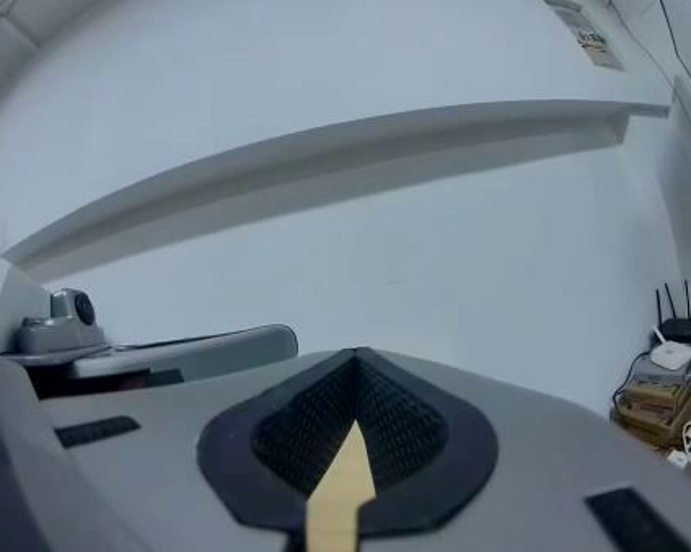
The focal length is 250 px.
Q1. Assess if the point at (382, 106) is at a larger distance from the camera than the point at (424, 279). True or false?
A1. False

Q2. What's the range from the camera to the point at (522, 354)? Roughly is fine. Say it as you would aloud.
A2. Seventy-two centimetres

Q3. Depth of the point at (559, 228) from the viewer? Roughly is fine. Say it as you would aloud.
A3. Seventy-one centimetres

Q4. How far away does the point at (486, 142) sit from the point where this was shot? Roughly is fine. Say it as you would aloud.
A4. Seventy-one centimetres

